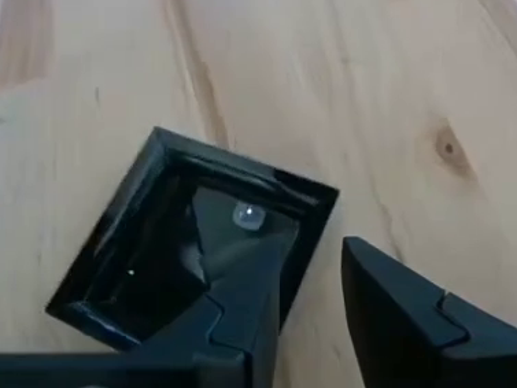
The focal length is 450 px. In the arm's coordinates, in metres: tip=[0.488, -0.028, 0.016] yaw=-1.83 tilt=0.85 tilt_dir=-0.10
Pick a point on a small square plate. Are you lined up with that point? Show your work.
Small square plate: at (202, 202)
Where the gripper would land if lowered vertically: (328, 284)
Gap right in the picture ≈ -0.037 m
Gap up in the picture ≈ 0.026 m
Picture right, in the arm's axes = (cos(yaw), sin(yaw)) = (cos(-1.83), sin(-1.83)) = (-0.256, -0.967)
Picture up, in the arm's axes = (-sin(yaw), cos(yaw)) = (0.967, -0.256)
Move = gap right × picture right + gap up × picture up = -0.037 × (-0.256, -0.967) + 0.026 × (0.967, -0.256) = (0.035, 0.029) m
New position = tip + move = (0.488, -0.028) + (0.035, 0.029) = (0.523, 0.001) m
Length of the move = √(0.035² + 0.029²) = 0.045 m
Lined up (within 0.02 m)? 0.045 ≥ 0.02, so no
